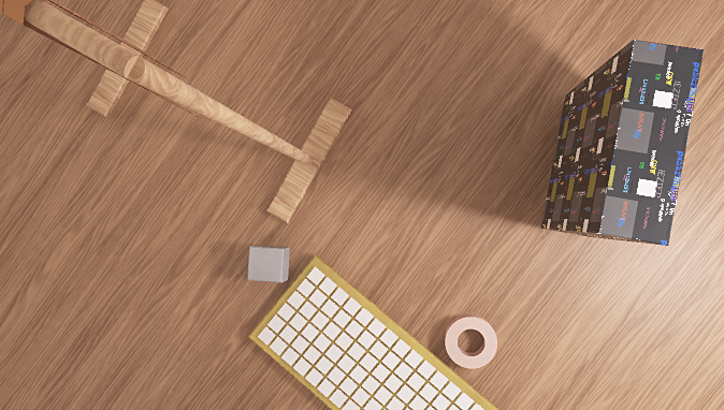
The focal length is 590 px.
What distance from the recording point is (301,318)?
711 millimetres

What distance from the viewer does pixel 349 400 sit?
70.3cm

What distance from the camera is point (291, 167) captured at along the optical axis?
2.367 feet

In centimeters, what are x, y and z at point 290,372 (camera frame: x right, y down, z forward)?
(-8.7, 20.4, 71.4)

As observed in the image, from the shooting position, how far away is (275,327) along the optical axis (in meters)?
0.714

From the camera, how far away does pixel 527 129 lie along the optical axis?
27.86 inches

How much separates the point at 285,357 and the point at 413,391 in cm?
15.8

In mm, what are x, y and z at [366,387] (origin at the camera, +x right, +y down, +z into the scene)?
(6, 218, 702)

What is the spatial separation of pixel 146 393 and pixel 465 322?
41.0 cm

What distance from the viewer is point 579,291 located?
698mm

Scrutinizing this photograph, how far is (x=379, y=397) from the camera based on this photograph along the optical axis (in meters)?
0.700

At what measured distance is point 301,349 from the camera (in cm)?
71.0

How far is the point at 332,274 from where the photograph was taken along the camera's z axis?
712 mm

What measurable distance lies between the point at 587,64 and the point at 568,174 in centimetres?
16.8

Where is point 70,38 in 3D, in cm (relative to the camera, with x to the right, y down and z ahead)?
(-13.5, -7.7, 27.1)

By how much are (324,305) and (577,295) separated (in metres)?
0.299

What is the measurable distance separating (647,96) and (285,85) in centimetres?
42.0

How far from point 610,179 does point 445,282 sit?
27.7 cm
